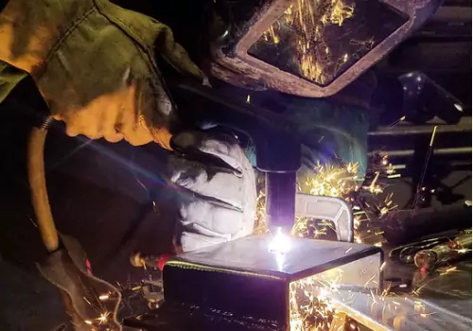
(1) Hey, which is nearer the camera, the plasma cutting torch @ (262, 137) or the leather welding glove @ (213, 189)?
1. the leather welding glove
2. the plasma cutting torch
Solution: 2.
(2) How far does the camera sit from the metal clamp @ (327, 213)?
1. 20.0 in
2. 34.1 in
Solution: 2.
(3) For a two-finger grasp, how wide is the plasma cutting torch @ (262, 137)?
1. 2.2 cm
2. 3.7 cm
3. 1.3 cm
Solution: 2.
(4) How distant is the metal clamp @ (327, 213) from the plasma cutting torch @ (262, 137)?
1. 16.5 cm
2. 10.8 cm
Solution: 1.
